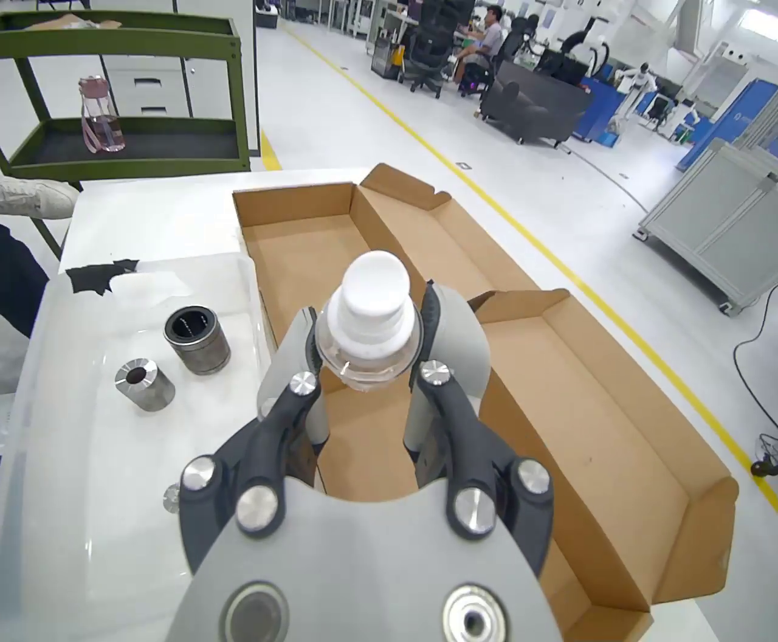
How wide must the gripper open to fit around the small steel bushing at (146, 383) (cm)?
3.8 cm
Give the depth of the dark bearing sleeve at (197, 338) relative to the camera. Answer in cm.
28.8 cm
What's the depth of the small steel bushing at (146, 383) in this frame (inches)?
10.7 in
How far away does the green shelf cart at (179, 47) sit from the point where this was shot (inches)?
24.3 in
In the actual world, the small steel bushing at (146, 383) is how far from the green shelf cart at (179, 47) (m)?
0.785 m
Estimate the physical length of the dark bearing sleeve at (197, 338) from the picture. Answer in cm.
8.1 cm
